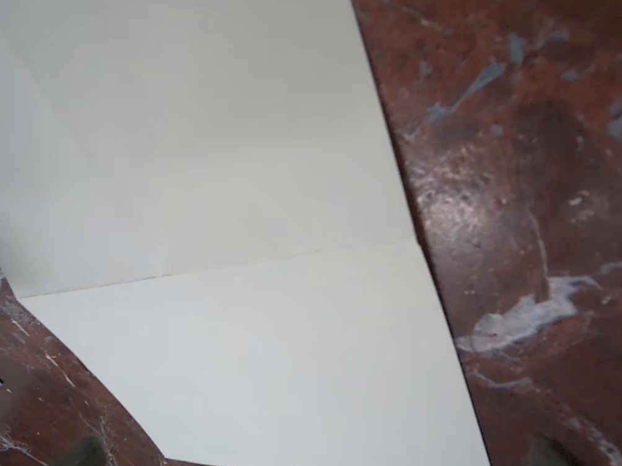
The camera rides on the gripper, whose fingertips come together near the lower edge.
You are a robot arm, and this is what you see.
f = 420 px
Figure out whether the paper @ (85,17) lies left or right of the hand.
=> left
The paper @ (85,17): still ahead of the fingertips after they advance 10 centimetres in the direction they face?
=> no
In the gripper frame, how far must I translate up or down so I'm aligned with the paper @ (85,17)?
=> up by 8.2 centimetres
